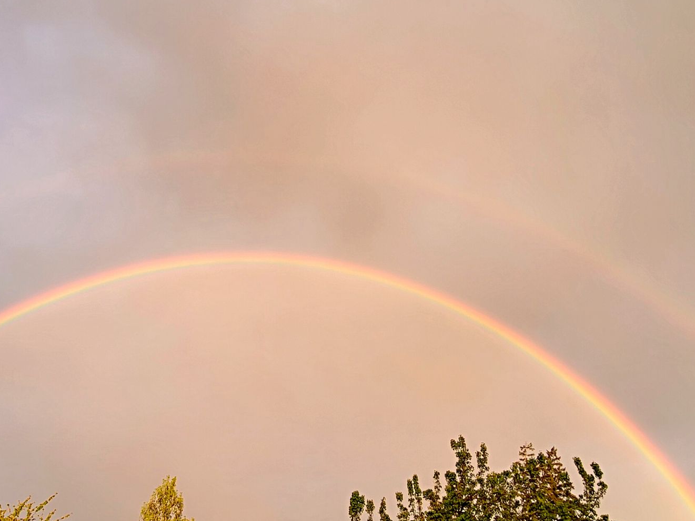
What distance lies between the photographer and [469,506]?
1241 inches

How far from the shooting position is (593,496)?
30.6 metres

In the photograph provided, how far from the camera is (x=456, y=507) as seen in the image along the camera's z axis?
3157cm

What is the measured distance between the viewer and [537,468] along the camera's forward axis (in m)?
33.5

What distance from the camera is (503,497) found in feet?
104

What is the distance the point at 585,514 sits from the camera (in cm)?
3021

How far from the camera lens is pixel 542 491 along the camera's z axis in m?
32.3
